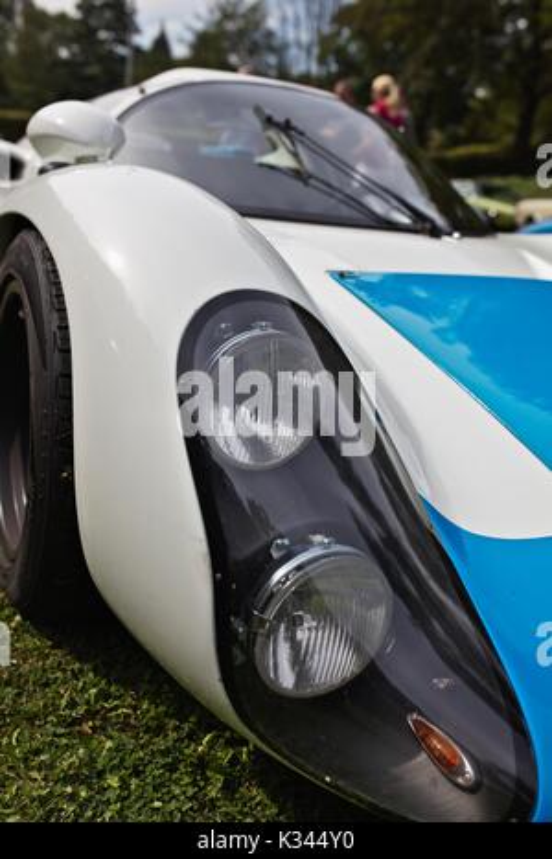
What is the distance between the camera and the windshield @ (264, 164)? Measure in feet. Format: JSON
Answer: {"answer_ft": 12.4}
